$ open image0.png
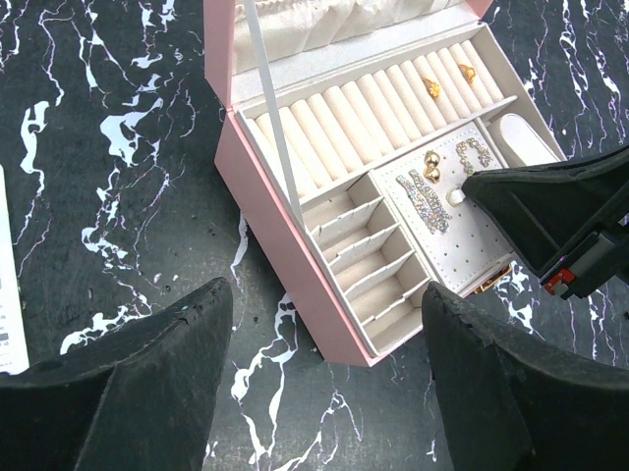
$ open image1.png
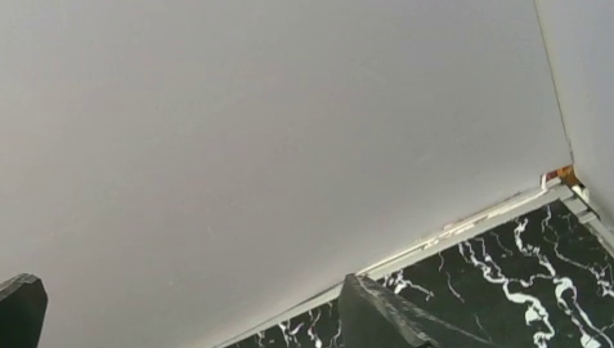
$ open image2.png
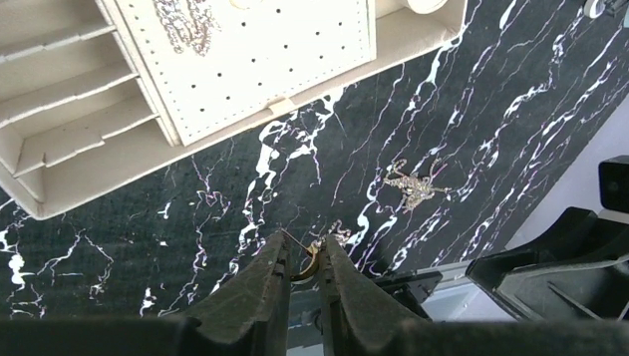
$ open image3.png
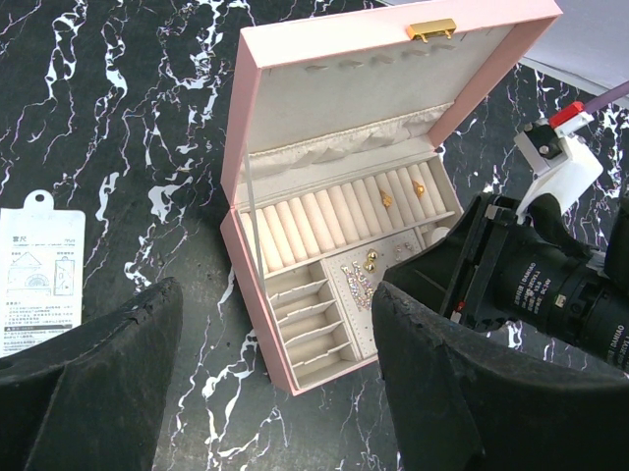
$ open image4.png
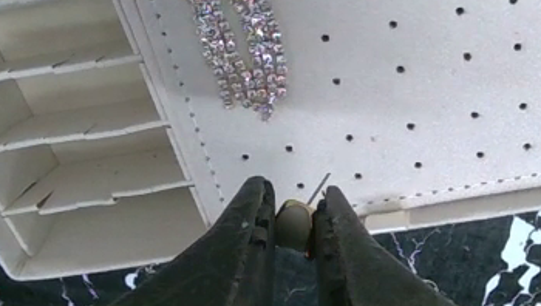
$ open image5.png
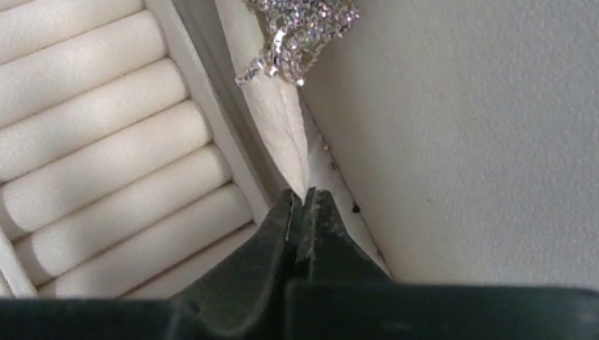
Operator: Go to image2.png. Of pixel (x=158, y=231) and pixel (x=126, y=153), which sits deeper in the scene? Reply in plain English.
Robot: Pixel (x=158, y=231) is the farther one.
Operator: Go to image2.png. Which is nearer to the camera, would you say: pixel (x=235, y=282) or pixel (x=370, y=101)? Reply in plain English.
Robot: Closer: pixel (x=235, y=282)
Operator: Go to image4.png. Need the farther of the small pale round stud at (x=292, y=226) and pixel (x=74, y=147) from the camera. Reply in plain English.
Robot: Pixel (x=74, y=147).
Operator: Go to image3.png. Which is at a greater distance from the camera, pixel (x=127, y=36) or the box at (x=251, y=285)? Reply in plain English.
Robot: Pixel (x=127, y=36) is the more distant one.
